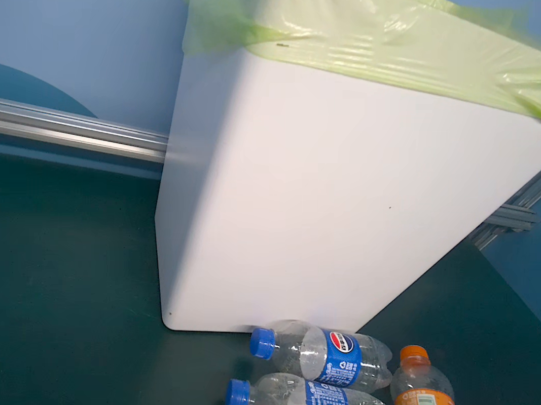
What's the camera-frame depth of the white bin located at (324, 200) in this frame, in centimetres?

28.7

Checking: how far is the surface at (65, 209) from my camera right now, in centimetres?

41.0

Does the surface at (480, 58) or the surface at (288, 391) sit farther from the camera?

surface at (288, 391)

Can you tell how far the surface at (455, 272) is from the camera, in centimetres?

71.9

